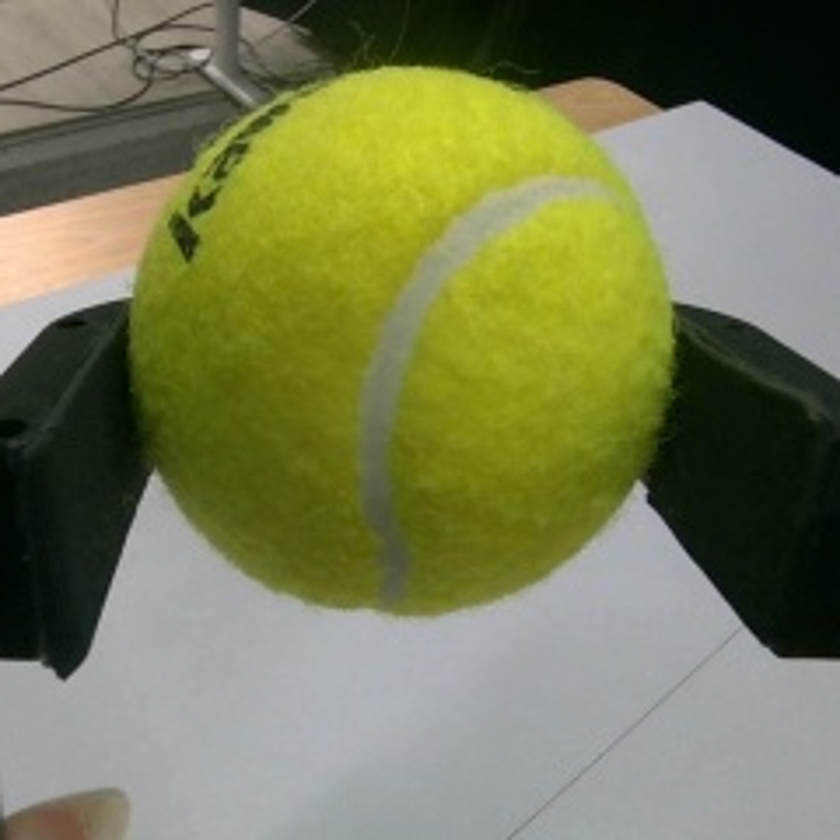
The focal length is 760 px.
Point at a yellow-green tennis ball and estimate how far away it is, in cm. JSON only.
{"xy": [400, 309], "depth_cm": 7.8}
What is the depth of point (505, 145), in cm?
8.3
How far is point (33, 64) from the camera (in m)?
2.06
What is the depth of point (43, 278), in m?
0.41
